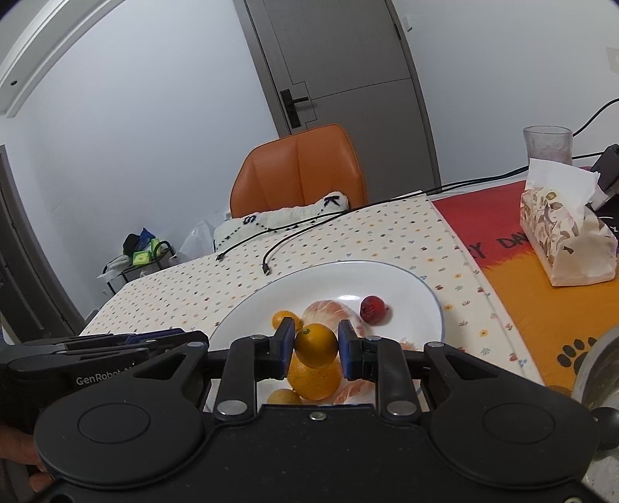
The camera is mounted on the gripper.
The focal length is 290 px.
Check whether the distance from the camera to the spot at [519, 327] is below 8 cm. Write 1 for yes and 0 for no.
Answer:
0
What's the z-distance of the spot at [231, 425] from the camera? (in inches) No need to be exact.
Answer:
That's 2 in.
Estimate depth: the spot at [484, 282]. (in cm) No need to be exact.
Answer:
26 cm or so.
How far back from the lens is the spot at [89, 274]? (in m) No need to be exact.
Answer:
Estimated at 2.05 m.
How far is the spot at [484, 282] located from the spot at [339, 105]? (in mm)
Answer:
Around 1530 mm.
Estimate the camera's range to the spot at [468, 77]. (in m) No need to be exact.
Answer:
Close to 0.89 m.
